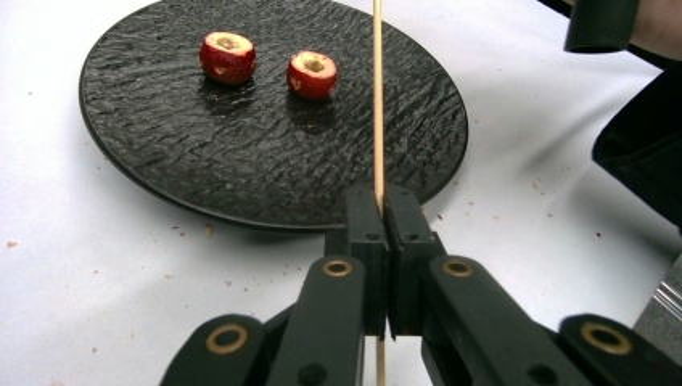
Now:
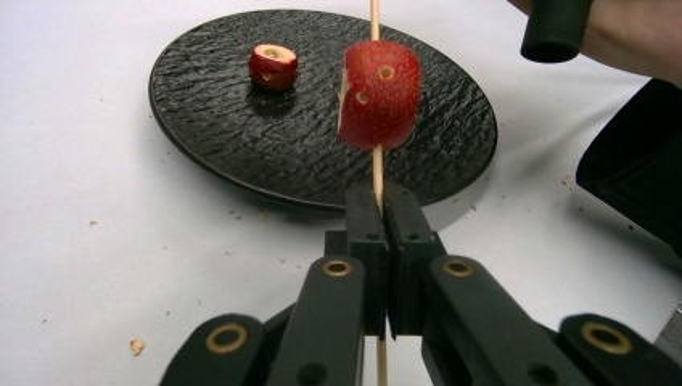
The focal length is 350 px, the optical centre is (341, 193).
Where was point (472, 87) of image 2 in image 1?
[445, 82]
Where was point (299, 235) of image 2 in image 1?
[249, 253]
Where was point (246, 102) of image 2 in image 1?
[197, 98]
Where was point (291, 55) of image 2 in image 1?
[248, 45]
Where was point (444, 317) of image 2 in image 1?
on the gripper
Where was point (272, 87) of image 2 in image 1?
[227, 81]
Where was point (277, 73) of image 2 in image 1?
[231, 66]
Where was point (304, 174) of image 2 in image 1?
[255, 185]
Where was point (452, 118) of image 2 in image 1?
[422, 116]
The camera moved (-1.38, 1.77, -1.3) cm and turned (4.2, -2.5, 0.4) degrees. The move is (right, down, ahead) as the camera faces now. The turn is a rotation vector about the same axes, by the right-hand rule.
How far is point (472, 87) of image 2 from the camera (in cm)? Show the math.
Match in image 1: (445, 82)
Lens distortion: small
With the camera's turn undone = (445, 82) rotated by (-4.2, 2.5, -0.4) degrees = (459, 108)
Parallax in y = 108 − 87 = 21 px
Pixels from centre = 108 − 193 = -85 px
Depth = (focal length × move down − pixels from centre × move ahead) ÷ parallax = (350 × 1.77 − (-85) × (-1.3)) ÷ 21 = (619.5 − 110.5) ÷ 21 = 509 ÷ 21 = 24.2 cm
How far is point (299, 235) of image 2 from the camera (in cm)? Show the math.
Match in image 1: (249, 253)
Lens distortion: small
With the camera's turn undone = (249, 253) rotated by (-4.2, 2.5, -0.4) degrees = (264, 280)
Parallax in y = 280 − 235 = 45 px
Pixels from centre = 280 − 193 = 87 px
Depth = (focal length × move down − pixels from centre × move ahead) ÷ parallax = (350 × 1.77 − 87 × (-1.3)) ÷ 45 = (619.5 − (-113.1)) ÷ 45 = 732.6 ÷ 45 = 16.3 cm
